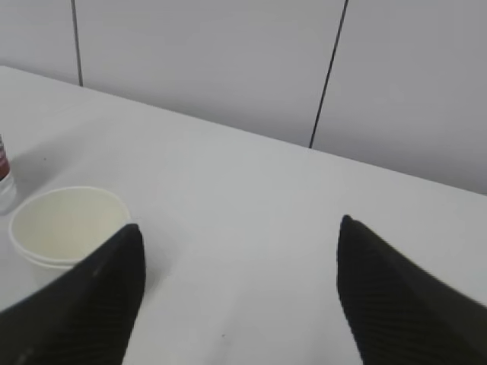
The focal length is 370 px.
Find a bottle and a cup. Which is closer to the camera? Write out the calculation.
Bottle: pixel (7, 184), depth ≈ 34.8 cm
Cup: pixel (58, 227), depth ≈ 26.8 cm
Compare the depths: 26.8 < 34.8
Answer: cup
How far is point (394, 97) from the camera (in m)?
0.517
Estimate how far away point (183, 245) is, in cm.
35.2
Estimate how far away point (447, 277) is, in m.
0.361
